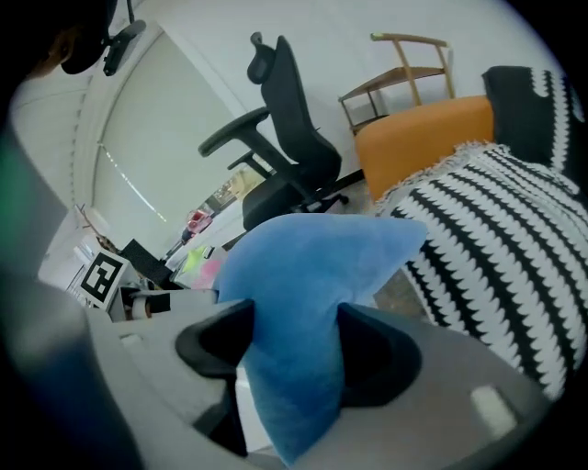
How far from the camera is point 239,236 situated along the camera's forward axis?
1.254 meters

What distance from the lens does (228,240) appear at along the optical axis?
4.179 ft

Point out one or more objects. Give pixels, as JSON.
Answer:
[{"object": "orange seat", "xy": [423, 133]}, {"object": "pillow", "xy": [299, 303]}]

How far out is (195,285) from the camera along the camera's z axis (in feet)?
3.711

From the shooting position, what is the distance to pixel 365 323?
55 mm

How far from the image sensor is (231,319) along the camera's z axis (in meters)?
0.059
